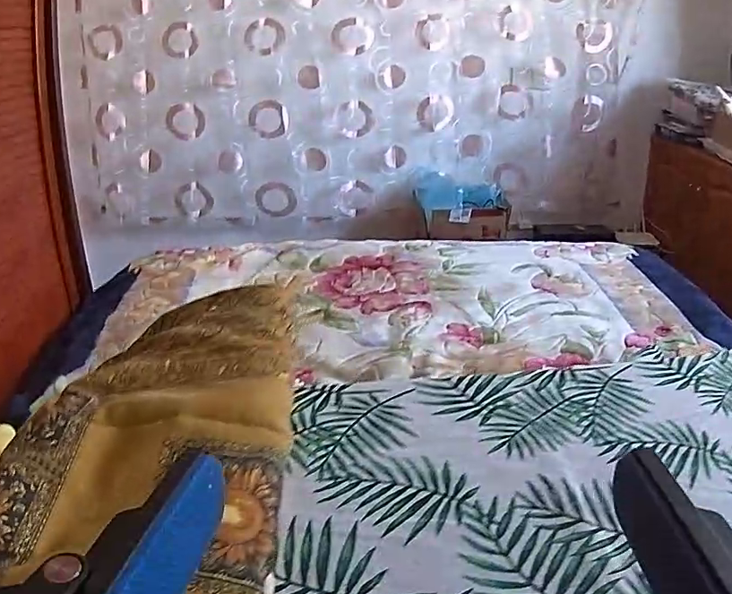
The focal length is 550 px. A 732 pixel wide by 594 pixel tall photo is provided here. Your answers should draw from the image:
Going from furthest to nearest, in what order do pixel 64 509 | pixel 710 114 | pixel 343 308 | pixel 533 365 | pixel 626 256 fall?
pixel 710 114, pixel 626 256, pixel 343 308, pixel 533 365, pixel 64 509

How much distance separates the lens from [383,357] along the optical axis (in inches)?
38.84

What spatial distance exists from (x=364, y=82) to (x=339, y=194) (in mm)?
440

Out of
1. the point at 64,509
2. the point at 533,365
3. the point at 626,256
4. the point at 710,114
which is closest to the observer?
the point at 64,509

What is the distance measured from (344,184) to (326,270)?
0.831 meters

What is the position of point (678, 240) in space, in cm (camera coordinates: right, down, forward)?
(123.7, -23.3, 194.4)

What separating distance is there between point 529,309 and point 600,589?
0.930 m

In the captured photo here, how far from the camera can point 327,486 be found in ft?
1.135

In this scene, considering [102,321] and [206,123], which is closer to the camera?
[102,321]

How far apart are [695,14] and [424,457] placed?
2387 mm

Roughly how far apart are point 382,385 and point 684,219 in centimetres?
192.7

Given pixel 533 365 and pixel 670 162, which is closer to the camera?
pixel 533 365

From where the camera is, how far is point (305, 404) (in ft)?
1.405

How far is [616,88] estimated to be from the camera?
1955 millimetres

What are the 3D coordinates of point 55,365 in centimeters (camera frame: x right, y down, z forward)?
(-55.6, 11.8, 87.1)

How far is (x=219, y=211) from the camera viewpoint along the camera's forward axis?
6.904 ft

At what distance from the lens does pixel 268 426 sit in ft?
1.092

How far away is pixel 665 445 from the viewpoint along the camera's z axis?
358 mm

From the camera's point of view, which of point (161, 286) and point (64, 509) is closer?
point (64, 509)

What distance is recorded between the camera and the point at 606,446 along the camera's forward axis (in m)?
0.363

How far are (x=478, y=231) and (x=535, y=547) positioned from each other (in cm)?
170.8

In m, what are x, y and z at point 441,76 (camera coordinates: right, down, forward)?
(0.269, -0.828, 1.948)

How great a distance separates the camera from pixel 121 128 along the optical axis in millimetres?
1940
